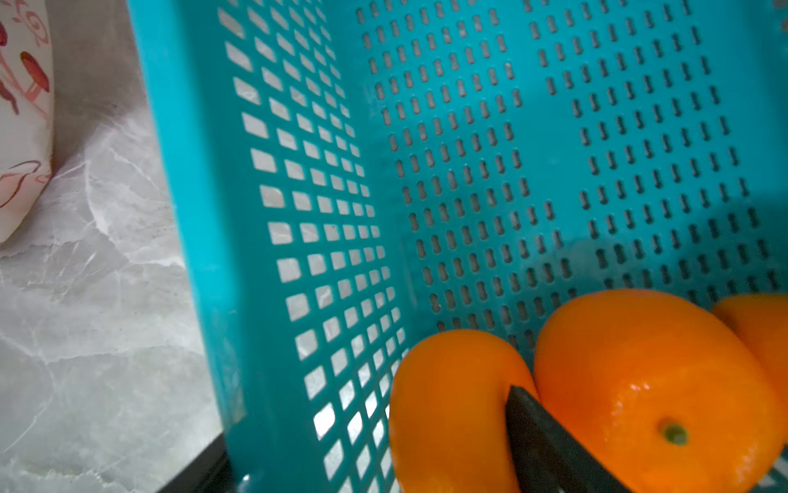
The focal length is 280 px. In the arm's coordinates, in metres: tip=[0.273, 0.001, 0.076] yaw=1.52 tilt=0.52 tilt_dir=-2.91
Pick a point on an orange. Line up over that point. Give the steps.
Orange: pixel (652, 384)
Going straight down, the gripper lands at: (394, 403)
Offset right in the image ≈ 0.079 m
Offset up in the image ≈ 0.012 m
Image right, in the arm's axes = (cos(yaw), sin(yaw)) = (cos(1.52), sin(1.52)) = (0.051, 0.999)
Image up, in the arm's axes = (-sin(yaw), cos(yaw)) = (-0.999, 0.051)
Move = offset right · image right + offset up · image up = 0.079 · (0.051, 0.999) + 0.012 · (-0.999, 0.051) = (-0.008, 0.080) m
Goal = tip + move = (0.273, 0.001) + (-0.008, 0.080) = (0.265, 0.081) m
Distance to move = √((-0.008)² + 0.080²) = 0.080 m
Lined up already (within 0.02 m)? 0.080 ≥ 0.02, so no
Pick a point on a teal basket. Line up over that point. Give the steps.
Teal basket: pixel (431, 165)
Going straight down, the gripper lands at: (394, 403)
Offset right in the image ≈ 0.011 m
Offset up in the image ≈ 0.096 m
Image right, in the arm's axes = (cos(yaw), sin(yaw)) = (cos(1.52), sin(1.52)) = (0.051, 0.999)
Image up, in the arm's axes = (-sin(yaw), cos(yaw)) = (-0.999, 0.051)
Move = offset right · image right + offset up · image up = 0.011 · (0.051, 0.999) + 0.096 · (-0.999, 0.051) = (-0.095, 0.016) m
Goal = tip + move = (0.273, 0.001) + (-0.095, 0.016) = (0.178, 0.017) m
Distance to move = √((-0.095)² + 0.016²) = 0.096 m
Lined up already (within 0.02 m)? 0.096 ≥ 0.02, so no
